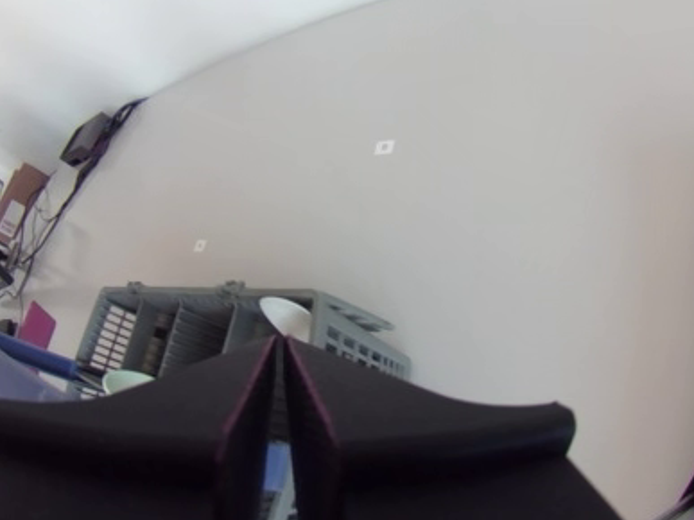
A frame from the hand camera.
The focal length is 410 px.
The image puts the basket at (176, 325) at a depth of 9 in.
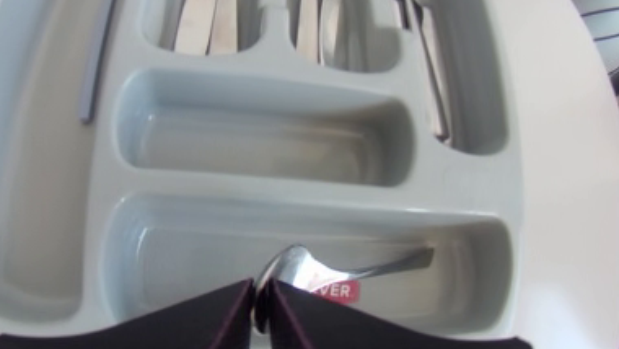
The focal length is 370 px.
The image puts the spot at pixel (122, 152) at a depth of 5 in.
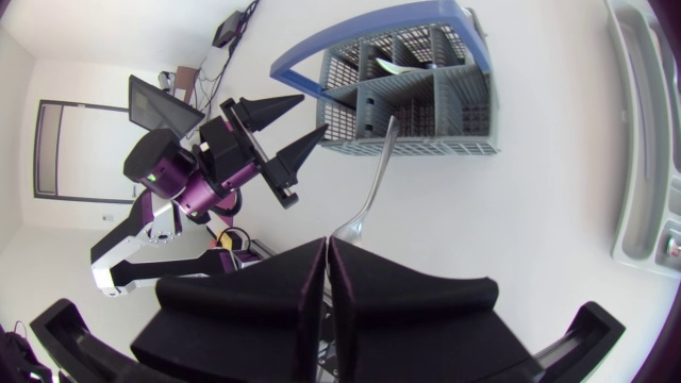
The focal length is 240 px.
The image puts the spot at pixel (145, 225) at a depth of 9 in.
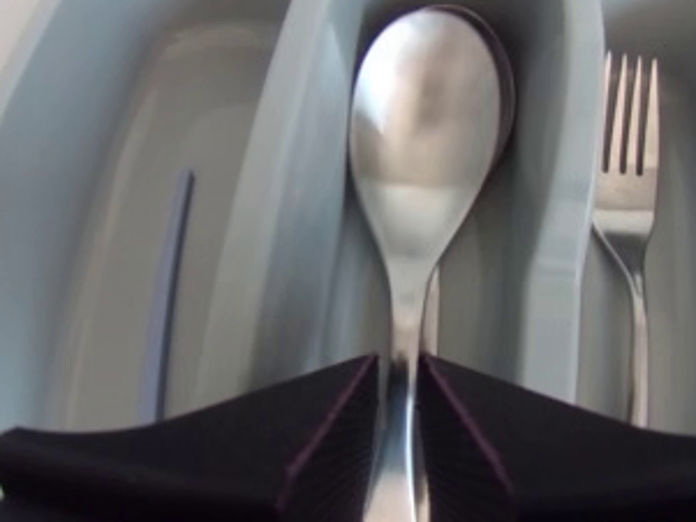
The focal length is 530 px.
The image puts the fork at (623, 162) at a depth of 6 in.
